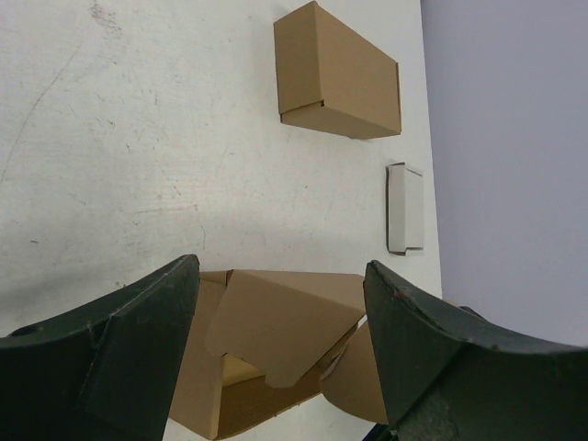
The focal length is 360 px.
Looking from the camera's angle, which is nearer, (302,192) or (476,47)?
(302,192)

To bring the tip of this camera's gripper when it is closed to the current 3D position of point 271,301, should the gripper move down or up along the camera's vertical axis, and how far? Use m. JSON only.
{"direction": "down", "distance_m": 0.023}

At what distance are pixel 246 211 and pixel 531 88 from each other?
0.617 m

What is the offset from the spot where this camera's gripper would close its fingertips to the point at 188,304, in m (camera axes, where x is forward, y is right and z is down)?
(-0.011, -0.035, 0.014)

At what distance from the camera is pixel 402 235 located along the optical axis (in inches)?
20.39

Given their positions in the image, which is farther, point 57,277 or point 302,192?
point 302,192

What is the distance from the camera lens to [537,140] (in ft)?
2.108

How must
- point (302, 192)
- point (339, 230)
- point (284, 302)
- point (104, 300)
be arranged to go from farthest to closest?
point (339, 230), point (302, 192), point (284, 302), point (104, 300)

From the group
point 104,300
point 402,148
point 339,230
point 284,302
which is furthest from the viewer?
point 402,148

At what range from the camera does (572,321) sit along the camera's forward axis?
2.062ft

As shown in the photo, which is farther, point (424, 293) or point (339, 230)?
point (339, 230)

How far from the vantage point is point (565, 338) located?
0.637 m

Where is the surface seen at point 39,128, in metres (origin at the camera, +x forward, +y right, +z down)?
(0.198, -0.140, -0.053)

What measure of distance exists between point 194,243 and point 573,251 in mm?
663

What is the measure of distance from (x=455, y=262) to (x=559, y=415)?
0.769m

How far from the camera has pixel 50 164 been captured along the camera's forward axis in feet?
0.660

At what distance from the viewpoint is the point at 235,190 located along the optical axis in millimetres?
309

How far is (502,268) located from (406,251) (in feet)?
0.986

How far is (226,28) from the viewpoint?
30.7 cm

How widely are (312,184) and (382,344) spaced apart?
11.41 inches

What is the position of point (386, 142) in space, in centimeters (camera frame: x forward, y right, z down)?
(54.5, 14.2, -12.3)

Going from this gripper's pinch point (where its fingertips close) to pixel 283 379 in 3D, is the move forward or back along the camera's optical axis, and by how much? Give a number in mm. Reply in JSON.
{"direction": "forward", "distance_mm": 40}

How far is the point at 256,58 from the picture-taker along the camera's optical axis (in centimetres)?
33.4

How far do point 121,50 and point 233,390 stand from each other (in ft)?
0.856

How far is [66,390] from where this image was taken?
0.065 metres

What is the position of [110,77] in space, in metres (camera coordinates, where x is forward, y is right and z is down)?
(0.229, -0.116, -0.094)

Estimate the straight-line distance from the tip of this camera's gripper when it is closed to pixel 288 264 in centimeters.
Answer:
21.0
